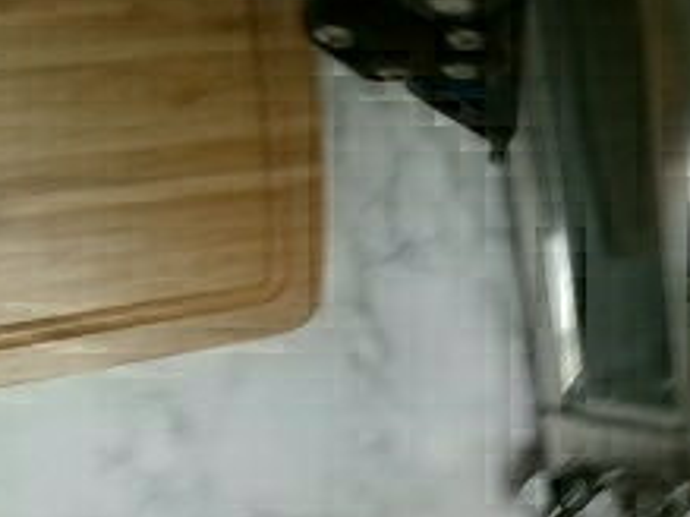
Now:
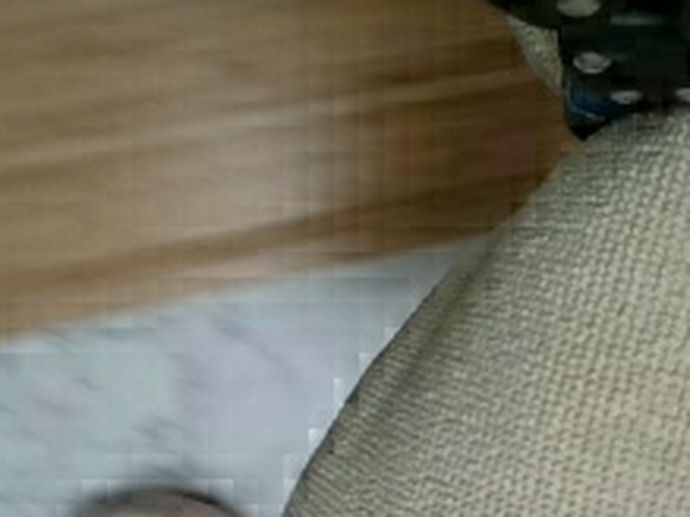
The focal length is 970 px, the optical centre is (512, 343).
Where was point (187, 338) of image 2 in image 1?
out of view
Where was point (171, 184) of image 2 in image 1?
out of view
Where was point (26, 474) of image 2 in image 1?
out of view
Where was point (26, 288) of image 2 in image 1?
out of view
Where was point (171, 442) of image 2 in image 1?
out of view
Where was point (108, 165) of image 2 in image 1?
out of view
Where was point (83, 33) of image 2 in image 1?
out of view
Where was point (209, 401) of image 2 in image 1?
out of view
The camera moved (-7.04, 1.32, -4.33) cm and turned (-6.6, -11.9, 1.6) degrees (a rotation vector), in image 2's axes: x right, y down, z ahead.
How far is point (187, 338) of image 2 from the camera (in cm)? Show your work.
In image 1: out of view, so can't triangulate
Depth by eye ≈ 49.1 cm
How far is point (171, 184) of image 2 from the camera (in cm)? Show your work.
In image 1: out of view, so can't triangulate
Depth by eye ≈ 45.9 cm
